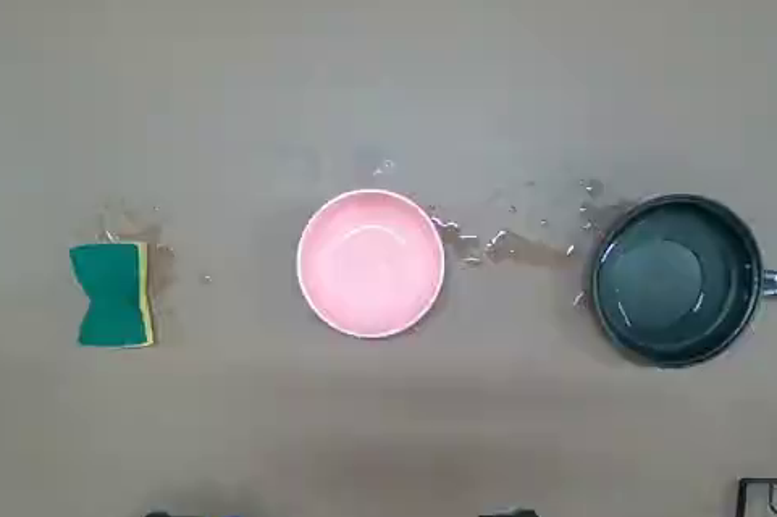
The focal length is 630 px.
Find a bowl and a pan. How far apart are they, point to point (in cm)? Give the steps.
Bowl: at (369, 264), depth ≈ 61.0 cm
Pan: at (676, 280), depth ≈ 61.6 cm
Difference across the image ≈ 30.4 cm
Depth difference = 61.6 - 61.0 = 0.6 cm
Distance = sqrt(difference across the image^2 + depth difference^2) = sqrt(30.4^2 + 0.6^2) = 30.4 cm
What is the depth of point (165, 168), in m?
0.619
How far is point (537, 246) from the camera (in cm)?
61.8
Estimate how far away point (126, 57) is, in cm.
60.6
